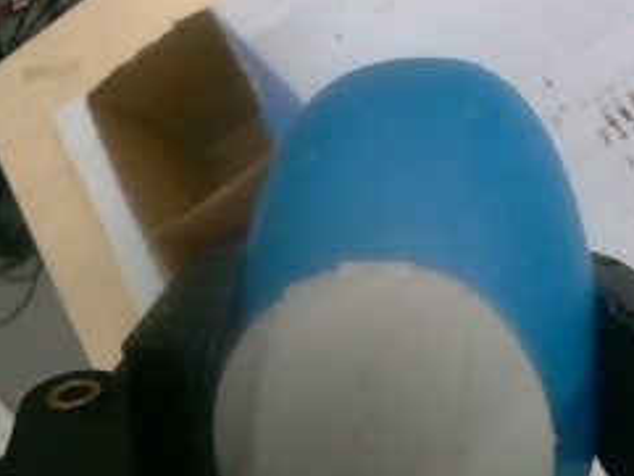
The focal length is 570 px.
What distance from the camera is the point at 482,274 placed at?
72mm

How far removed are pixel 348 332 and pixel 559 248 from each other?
0.038 metres

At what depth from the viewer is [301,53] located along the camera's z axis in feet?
1.622

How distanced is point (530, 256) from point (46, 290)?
56.87 inches

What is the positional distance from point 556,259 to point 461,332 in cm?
2.7

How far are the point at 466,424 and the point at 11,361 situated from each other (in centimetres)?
154.1

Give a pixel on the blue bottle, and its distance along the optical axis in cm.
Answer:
(430, 253), 7.2 cm

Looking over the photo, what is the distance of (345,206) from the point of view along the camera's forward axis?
0.078 m

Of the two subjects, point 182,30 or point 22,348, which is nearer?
point 182,30

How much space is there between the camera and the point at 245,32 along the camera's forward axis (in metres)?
0.510

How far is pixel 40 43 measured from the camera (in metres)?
0.590

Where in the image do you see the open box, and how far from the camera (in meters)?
[177,148], 0.455 meters

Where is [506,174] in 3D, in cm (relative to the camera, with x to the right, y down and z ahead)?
(2.7, -0.9, 8.2)

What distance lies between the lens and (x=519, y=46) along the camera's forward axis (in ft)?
1.454

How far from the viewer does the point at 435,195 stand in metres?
0.076

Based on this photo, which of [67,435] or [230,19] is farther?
[230,19]

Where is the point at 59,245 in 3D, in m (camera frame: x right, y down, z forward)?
(-0.256, 0.008, 0.579)

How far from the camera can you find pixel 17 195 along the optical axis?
594mm
